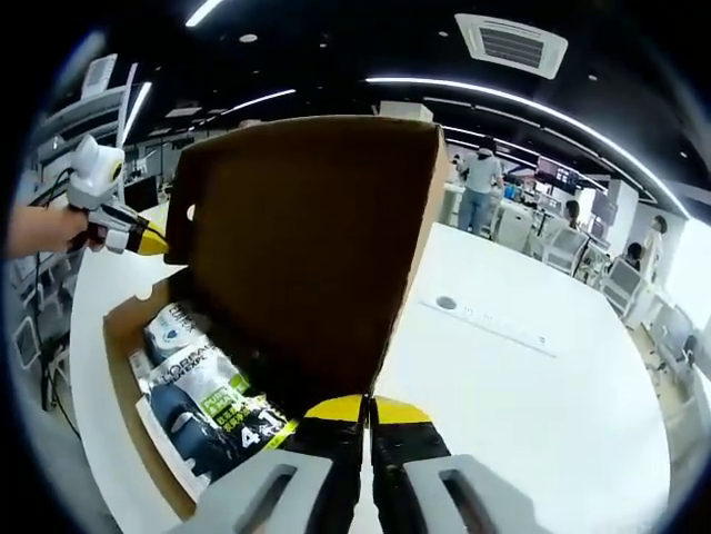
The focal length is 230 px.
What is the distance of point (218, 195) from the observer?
176 millimetres

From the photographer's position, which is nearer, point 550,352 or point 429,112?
point 550,352

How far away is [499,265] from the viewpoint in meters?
0.638

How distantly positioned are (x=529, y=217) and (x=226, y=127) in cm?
721.4

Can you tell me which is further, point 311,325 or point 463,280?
point 463,280

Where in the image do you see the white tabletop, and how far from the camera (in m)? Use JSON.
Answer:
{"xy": [522, 411], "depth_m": 0.225}

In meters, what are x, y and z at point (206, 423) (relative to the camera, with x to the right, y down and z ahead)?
(-0.119, 0.101, 0.121)

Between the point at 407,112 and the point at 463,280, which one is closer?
the point at 463,280

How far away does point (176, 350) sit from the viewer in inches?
6.55

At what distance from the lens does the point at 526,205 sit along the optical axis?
4.275m

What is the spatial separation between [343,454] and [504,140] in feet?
22.389

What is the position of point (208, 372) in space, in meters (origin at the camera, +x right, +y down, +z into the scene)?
(-0.137, 0.074, 0.160)

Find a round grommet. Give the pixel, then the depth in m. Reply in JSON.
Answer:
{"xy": [447, 303], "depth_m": 0.426}

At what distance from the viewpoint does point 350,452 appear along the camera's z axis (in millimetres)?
62

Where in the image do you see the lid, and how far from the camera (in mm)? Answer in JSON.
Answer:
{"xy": [311, 245], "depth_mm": 140}

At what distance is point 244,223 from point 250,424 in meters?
0.155

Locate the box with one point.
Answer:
(120, 379)

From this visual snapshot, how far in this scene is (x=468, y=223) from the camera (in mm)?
2519

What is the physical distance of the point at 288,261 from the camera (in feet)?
0.497

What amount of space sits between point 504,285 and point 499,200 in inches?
99.43

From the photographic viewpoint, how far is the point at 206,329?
20.1cm
